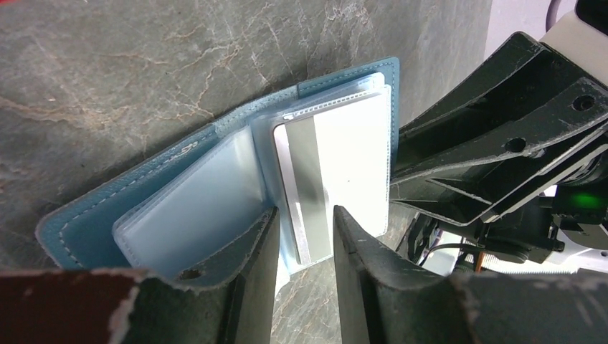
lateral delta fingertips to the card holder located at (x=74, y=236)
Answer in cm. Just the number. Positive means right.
-6.1

